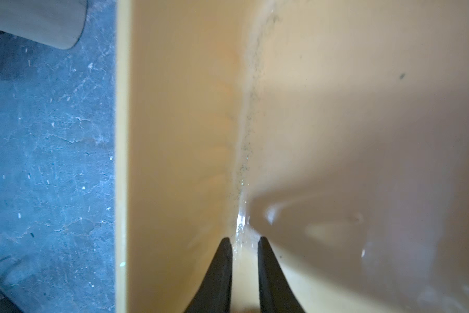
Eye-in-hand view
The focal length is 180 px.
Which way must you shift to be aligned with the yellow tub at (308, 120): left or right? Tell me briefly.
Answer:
Right, I think.
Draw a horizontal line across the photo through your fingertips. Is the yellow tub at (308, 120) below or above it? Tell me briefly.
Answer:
The yellow tub at (308, 120) appears above the fingertips in the photo.
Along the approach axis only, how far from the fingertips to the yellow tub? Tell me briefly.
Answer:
Still 29 mm.
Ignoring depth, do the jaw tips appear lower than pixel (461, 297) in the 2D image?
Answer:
No.
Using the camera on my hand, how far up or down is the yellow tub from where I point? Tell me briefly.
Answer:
60 mm up in the wrist view.
